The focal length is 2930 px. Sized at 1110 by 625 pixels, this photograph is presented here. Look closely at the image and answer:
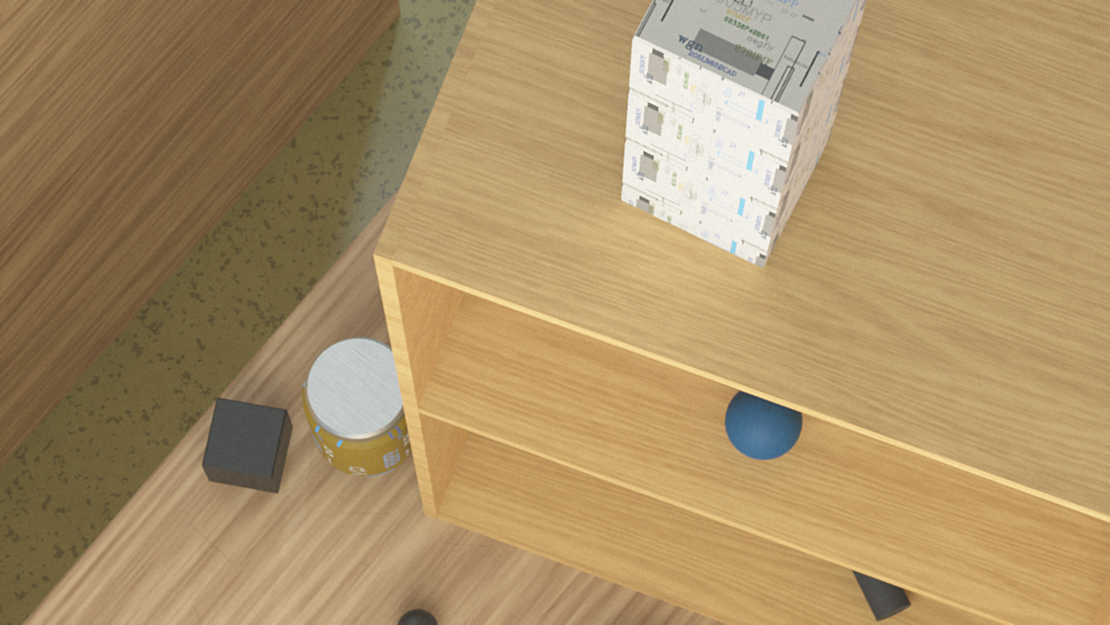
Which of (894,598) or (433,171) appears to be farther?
(894,598)

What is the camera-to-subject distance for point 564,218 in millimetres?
1375

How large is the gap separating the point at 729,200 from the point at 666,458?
1.150 ft

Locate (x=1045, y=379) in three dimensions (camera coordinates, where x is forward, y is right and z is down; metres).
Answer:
(1.354, 0.226, 0.031)

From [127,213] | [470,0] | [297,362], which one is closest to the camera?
[297,362]

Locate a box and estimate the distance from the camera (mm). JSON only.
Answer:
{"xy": [733, 113], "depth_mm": 1202}

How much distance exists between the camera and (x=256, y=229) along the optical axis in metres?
2.899

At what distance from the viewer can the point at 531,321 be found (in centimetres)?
165.0

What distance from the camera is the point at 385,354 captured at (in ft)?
6.035

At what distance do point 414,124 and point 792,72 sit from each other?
5.821ft

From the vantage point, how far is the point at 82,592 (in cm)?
189.8

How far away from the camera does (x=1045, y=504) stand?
1621 millimetres

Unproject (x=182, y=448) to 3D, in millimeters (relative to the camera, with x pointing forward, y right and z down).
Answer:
(1925, -244, 89)

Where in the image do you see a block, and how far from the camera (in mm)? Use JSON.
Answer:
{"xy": [247, 445], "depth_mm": 1878}

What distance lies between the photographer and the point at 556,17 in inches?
55.26

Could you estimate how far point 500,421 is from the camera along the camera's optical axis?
163.4 centimetres

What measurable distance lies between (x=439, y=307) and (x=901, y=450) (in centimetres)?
27.2

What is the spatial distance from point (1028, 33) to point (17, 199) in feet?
3.969
